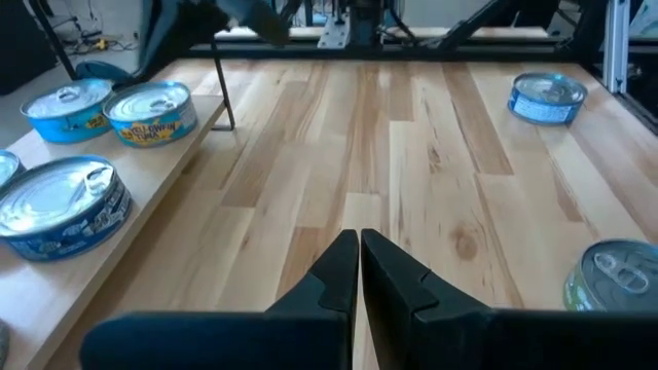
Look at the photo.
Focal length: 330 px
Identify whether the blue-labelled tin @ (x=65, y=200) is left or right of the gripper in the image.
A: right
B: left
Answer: B
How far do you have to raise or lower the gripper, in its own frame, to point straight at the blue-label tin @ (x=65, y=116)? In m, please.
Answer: up 0.010 metres
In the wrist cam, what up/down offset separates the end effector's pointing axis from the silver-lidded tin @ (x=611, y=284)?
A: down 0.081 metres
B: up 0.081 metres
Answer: A
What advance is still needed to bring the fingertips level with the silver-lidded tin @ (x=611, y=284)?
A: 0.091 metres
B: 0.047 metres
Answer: A
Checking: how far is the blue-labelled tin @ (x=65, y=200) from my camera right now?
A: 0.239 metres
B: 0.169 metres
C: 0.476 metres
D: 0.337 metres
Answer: A
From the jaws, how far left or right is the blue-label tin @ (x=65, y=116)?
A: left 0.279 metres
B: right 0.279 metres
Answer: A
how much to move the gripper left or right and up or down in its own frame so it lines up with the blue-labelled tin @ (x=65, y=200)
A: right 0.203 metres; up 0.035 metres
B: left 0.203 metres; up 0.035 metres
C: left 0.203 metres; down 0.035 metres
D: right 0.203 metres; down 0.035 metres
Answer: C
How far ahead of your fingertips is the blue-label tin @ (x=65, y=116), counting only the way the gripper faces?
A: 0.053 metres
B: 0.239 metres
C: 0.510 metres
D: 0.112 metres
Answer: B
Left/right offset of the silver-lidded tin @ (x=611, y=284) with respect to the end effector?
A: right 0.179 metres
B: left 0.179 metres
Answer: A
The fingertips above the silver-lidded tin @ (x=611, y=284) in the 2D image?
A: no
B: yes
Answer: B
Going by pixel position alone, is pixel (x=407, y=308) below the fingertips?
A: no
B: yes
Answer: B
